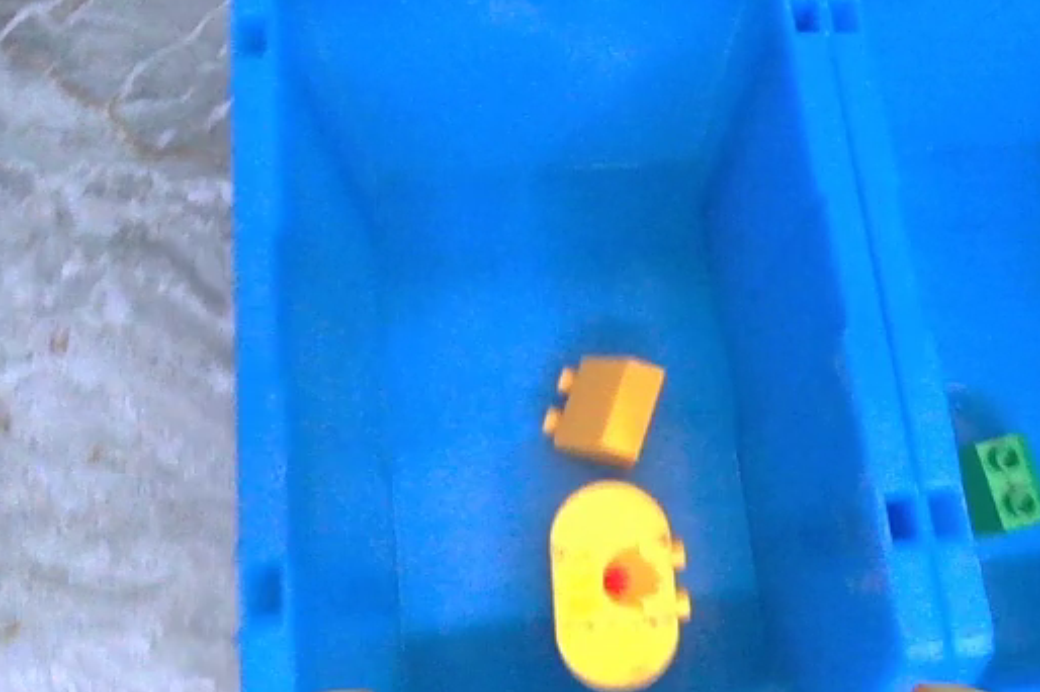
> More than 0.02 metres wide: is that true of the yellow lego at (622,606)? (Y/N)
Y.
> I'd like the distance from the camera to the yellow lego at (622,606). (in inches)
Approx. 9.8 inches.
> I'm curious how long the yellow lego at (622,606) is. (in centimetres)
Approx. 6.5 centimetres.
